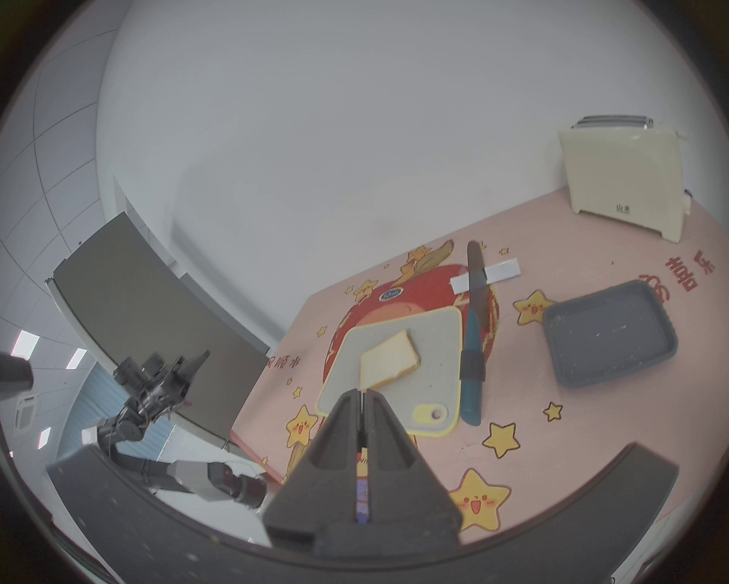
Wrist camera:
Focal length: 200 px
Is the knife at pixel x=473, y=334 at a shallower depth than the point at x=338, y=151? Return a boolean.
true

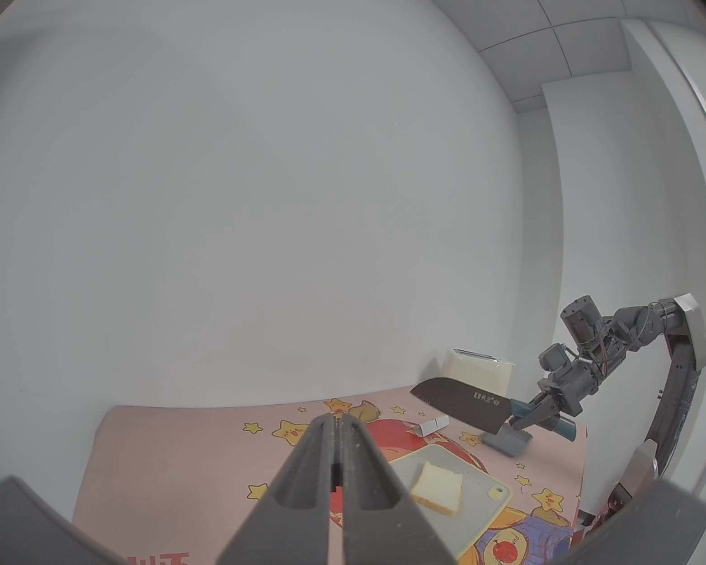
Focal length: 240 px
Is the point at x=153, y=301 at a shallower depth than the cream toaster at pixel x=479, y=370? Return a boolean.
true

